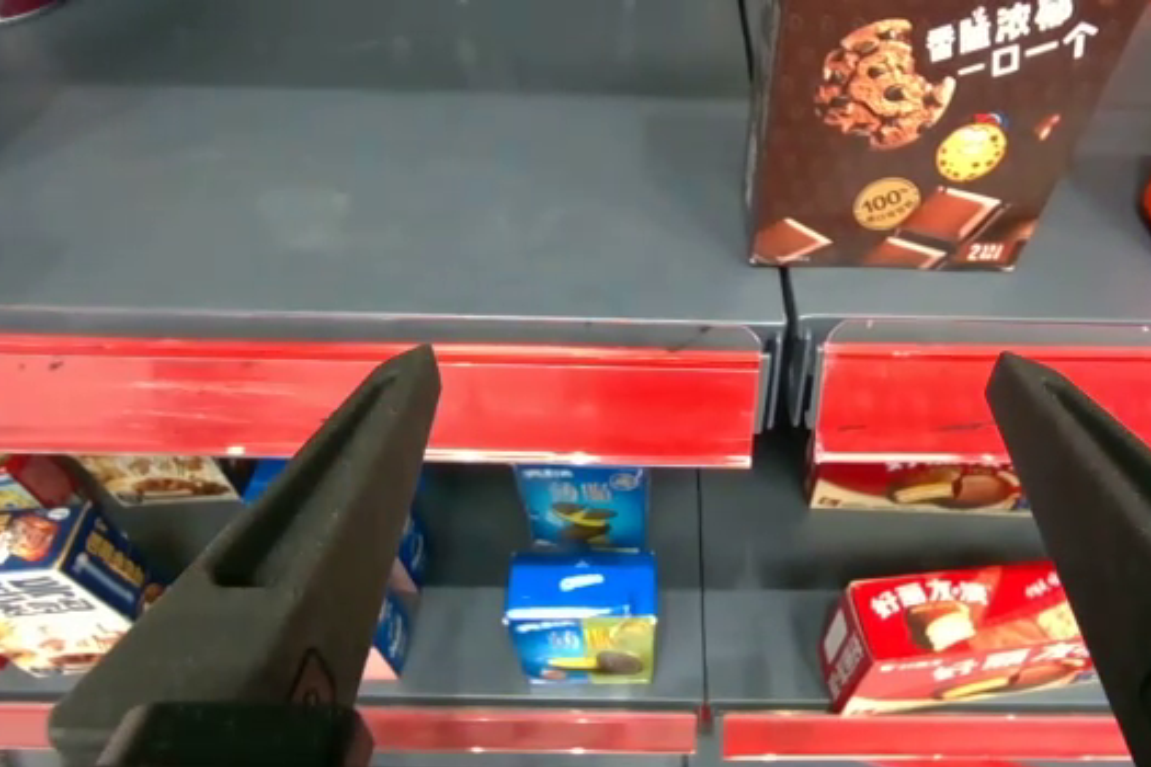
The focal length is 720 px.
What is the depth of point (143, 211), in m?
0.26
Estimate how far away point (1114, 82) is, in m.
0.33
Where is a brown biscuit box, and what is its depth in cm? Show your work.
Location: (926, 97)
Edges: (753, 135), (1077, 135)
Apparent span = 1077 - 753 = 324 px
Real span ~ 9.2 cm
Depth = focal length * real span / apparent span = 720 * 9.2 / 324 = 20.4 cm
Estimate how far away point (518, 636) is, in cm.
48.4
